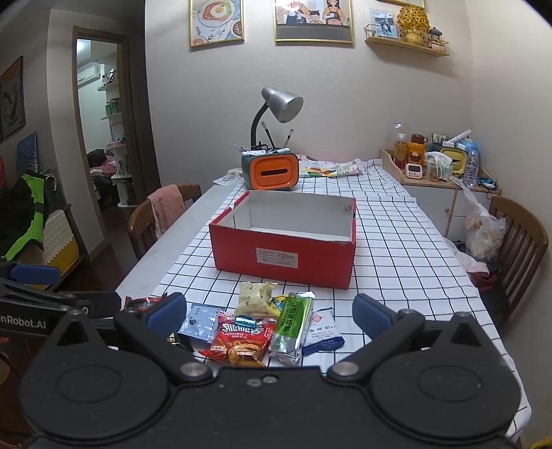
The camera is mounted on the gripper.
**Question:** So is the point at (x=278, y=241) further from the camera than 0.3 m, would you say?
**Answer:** Yes

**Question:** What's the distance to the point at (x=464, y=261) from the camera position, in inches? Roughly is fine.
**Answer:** About 33 in

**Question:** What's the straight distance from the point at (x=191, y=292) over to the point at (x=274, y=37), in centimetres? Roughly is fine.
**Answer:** About 122 cm

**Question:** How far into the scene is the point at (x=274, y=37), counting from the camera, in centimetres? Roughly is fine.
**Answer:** About 100 cm

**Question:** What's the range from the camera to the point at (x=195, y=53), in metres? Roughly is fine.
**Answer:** About 1.06 m

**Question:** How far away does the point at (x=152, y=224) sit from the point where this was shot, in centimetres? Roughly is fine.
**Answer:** About 90 cm

